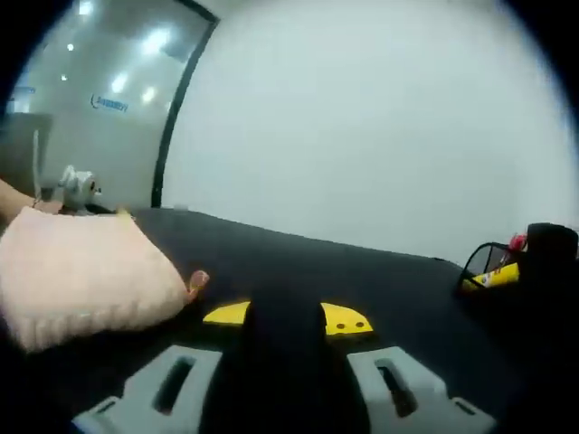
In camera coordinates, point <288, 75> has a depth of 61.0 centimetres.
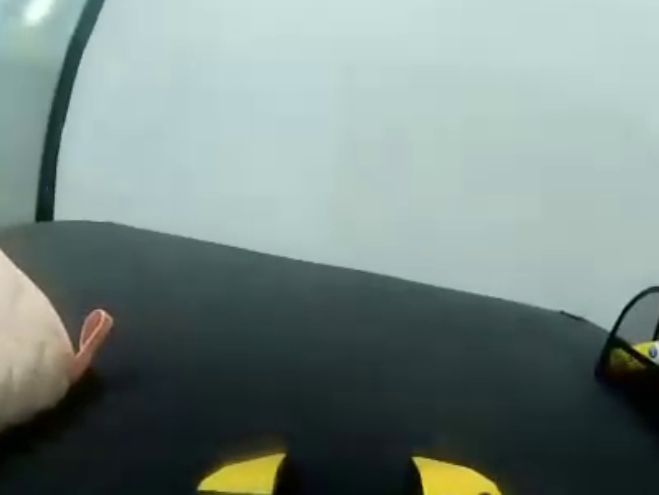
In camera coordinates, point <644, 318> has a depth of 42.8 centimetres.
